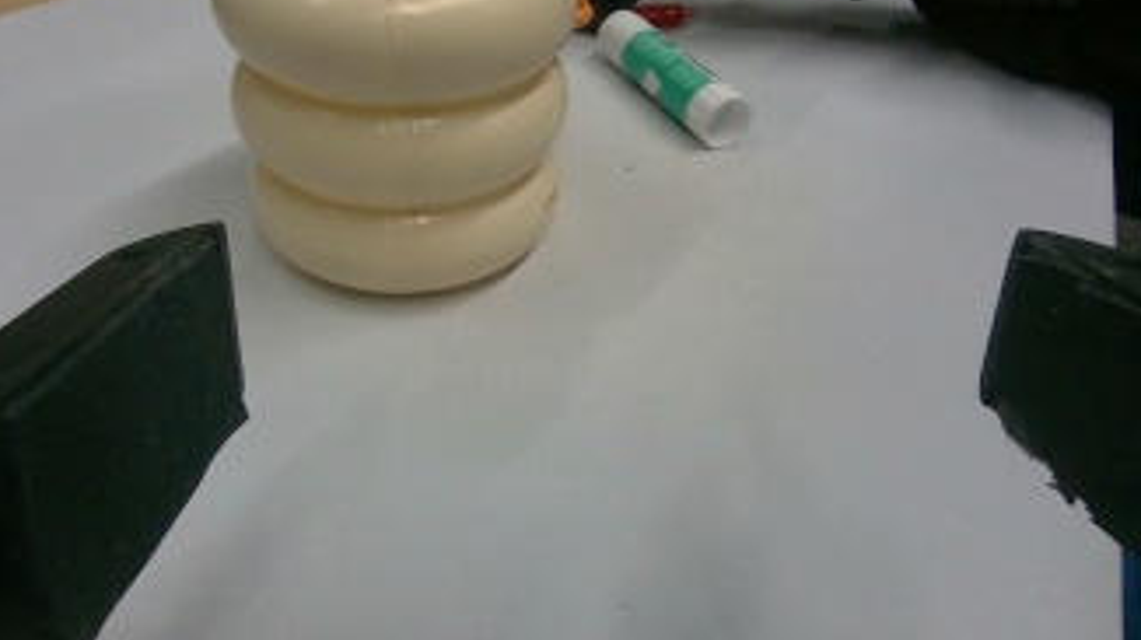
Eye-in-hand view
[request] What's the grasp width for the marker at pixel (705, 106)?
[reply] 1.0 inches
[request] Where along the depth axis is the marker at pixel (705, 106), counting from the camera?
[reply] 12.5 inches
